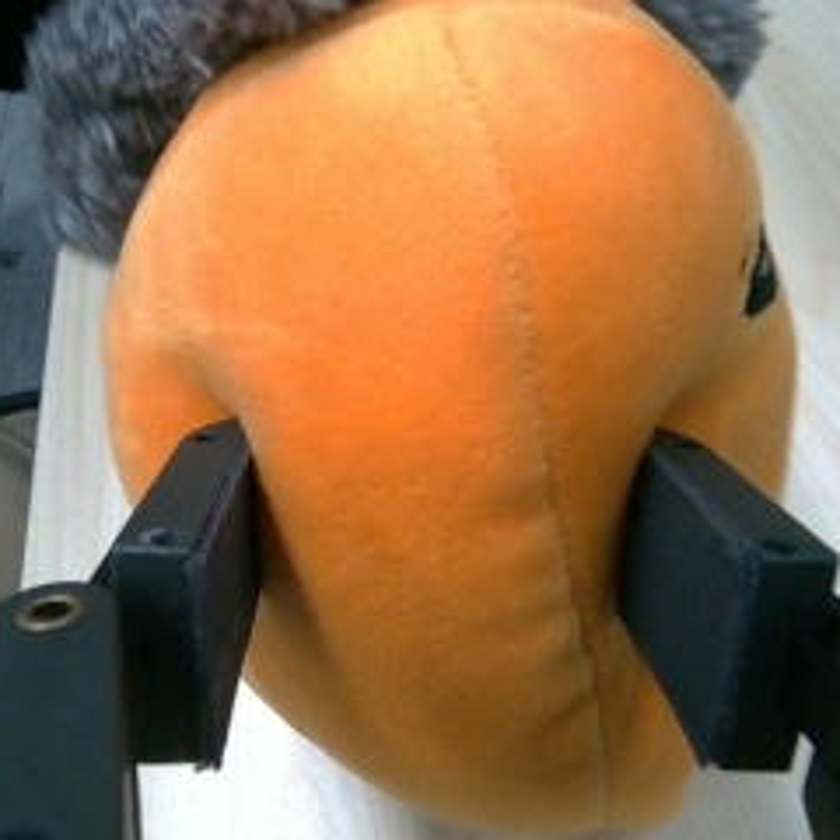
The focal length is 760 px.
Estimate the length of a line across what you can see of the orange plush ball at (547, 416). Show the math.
Actual span ≈ 10.2 cm
Opposite edges: (110, 416), (789, 416)
Span in pixels = 789 - 110 = 679 px
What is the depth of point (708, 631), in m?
0.074
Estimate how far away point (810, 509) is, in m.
0.190
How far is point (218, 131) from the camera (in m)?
0.089
